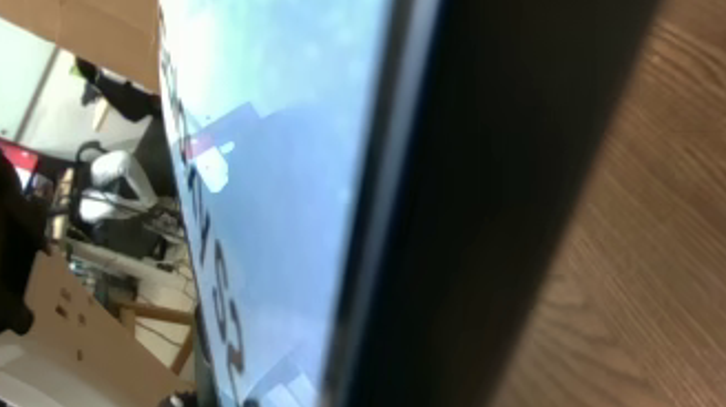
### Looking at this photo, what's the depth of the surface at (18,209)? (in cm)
31.2

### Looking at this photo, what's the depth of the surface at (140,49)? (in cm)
90.7

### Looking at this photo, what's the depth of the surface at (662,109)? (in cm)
48.7

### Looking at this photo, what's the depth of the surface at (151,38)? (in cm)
90.5

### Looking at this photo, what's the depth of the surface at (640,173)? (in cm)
48.2

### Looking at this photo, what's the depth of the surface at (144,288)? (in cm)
345.7

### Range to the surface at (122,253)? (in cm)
349.8

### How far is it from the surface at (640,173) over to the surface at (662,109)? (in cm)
4.4

